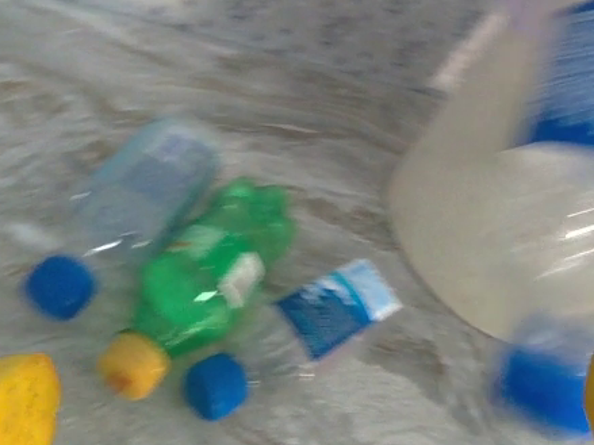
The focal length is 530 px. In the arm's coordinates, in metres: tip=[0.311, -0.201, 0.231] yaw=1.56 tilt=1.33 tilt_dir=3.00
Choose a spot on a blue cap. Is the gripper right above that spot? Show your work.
Blue cap: at (217, 386)
Where the gripper would land: below the picture
Gap right in the picture ~ 0.035 m
Gap up in the picture ~ 0.085 m
Picture right, in the arm's axes = (cos(yaw), sin(yaw)) = (cos(1.56), sin(1.56)) = (0.011, 1.000)
Picture up, in the arm's axes = (-sin(yaw), cos(yaw)) = (-1.000, 0.011)
Move = gap right * picture right + gap up * picture up = 0.035 * (0.011, 1.000) + 0.085 * (-1.000, 0.011) = (-0.085, 0.036) m
New position = tip + move = (0.311, -0.201) + (-0.085, 0.036) = (0.226, -0.165) m
Distance to move = sqrt((-0.085)**2 + 0.036**2) = 0.092 m
Lined up (within 0.02 m)? 0.092 >= 0.02, so no
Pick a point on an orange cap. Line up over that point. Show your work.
Orange cap: at (134, 365)
Where the gripper would land: below the picture
Gap right in the picture ~ -0.007 m
Gap up in the picture ~ 0.084 m
Picture right, in the arm's axes = (cos(yaw), sin(yaw)) = (cos(1.56), sin(1.56)) = (0.011, 1.000)
Picture up, in the arm's axes = (-sin(yaw), cos(yaw)) = (-1.000, 0.011)
Move = gap right * picture right + gap up * picture up = -0.007 * (0.011, 1.000) + 0.084 * (-1.000, 0.011) = (-0.084, -0.006) m
New position = tip + move = (0.311, -0.201) + (-0.084, -0.006) = (0.227, -0.207) m
Distance to move = sqrt((-0.084)**2 + (-0.006)**2) = 0.084 m
Already lined up (within 0.02 m)? 0.084 >= 0.02, so no
